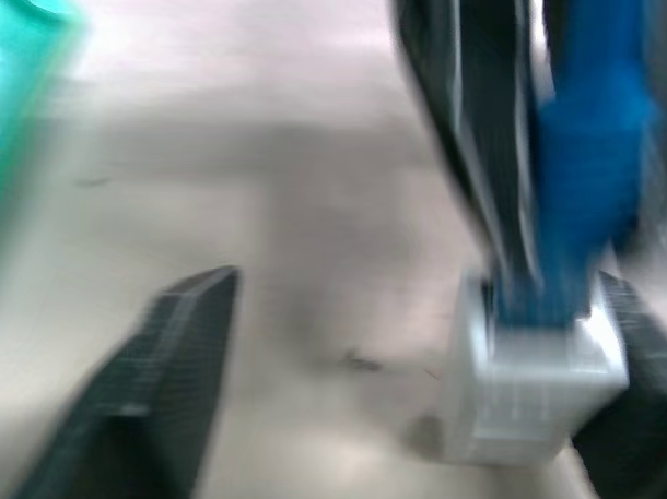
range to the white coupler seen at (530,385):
6 cm
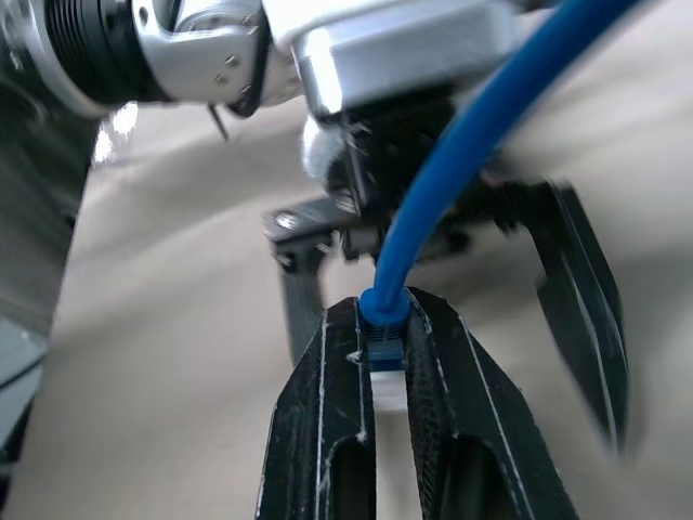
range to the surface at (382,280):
8 cm
